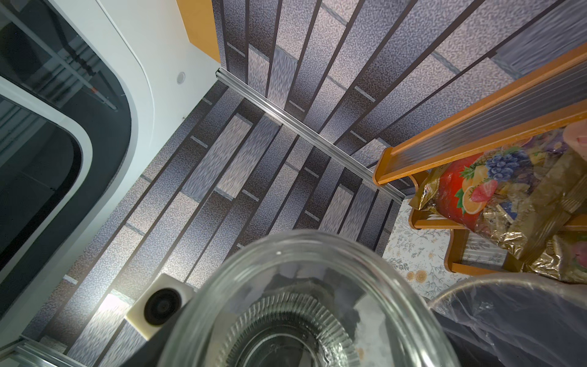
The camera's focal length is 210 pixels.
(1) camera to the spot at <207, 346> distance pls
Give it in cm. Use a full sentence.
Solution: The distance from the camera to the spot at <207, 346> is 7.2 cm.
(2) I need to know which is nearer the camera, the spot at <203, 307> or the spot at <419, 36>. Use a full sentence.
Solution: Between the spot at <203, 307> and the spot at <419, 36>, the lens is nearest to the spot at <203, 307>.
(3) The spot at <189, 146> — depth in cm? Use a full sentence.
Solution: Relative to the camera, the spot at <189, 146> sits at a depth of 75.9 cm.
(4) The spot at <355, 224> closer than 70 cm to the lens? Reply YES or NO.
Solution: NO
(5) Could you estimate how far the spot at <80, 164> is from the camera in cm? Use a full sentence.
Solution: From the viewpoint of this photo, the spot at <80, 164> is 169.1 cm away.
